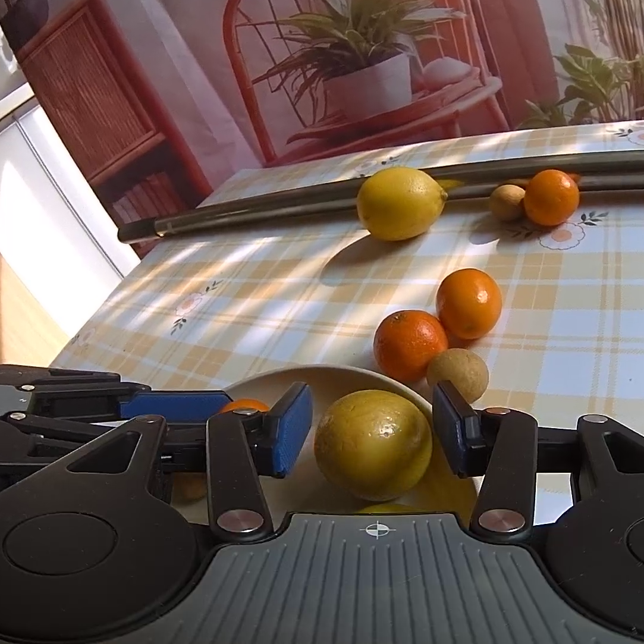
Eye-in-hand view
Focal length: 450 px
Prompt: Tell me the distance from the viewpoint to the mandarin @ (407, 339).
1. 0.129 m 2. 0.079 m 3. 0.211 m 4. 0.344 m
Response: 3.

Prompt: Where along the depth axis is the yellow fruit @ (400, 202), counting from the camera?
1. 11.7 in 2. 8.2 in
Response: 1.

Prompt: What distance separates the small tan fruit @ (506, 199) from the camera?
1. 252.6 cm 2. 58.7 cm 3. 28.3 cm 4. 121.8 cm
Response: 3.

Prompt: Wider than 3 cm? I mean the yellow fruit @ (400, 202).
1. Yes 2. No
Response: 1.

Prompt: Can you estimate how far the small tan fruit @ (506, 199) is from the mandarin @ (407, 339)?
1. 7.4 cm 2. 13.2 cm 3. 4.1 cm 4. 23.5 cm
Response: 2.

